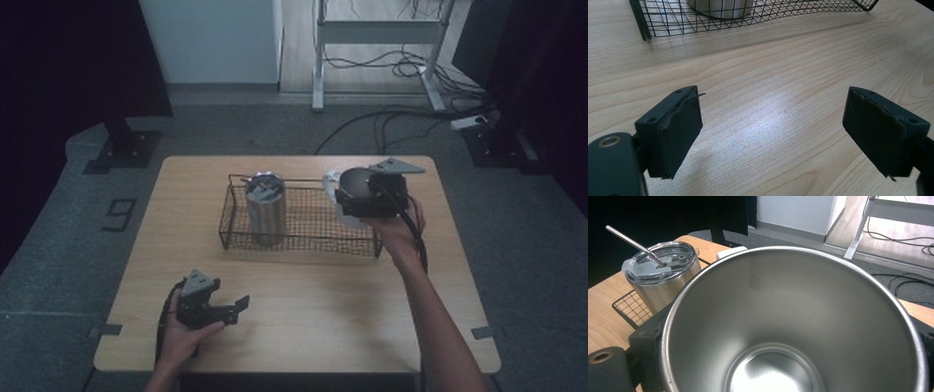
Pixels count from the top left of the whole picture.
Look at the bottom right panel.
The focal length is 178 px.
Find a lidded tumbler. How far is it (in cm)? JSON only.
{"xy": [662, 278], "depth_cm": 20.5}
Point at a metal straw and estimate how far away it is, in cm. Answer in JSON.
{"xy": [632, 242], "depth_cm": 20.6}
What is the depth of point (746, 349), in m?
0.12
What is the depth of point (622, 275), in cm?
47.7
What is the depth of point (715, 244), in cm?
57.0
